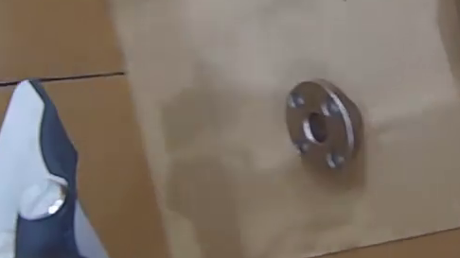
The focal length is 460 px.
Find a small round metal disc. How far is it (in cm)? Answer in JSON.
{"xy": [325, 136], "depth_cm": 26.2}
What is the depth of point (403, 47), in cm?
28.4
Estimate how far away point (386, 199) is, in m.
0.28
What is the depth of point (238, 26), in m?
0.29
